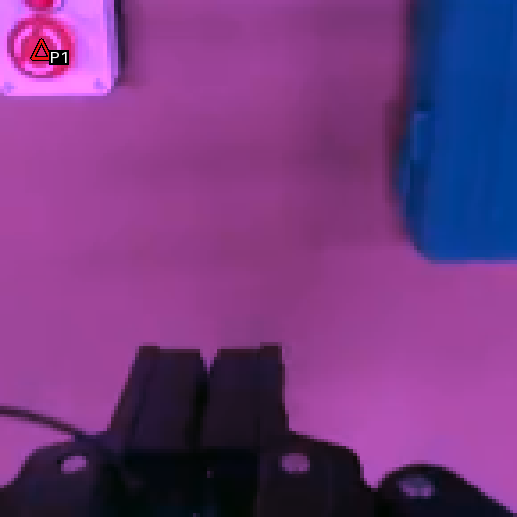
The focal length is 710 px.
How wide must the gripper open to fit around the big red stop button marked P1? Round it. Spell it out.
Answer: four centimetres
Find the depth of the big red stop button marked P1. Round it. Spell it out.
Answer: forty-two centimetres
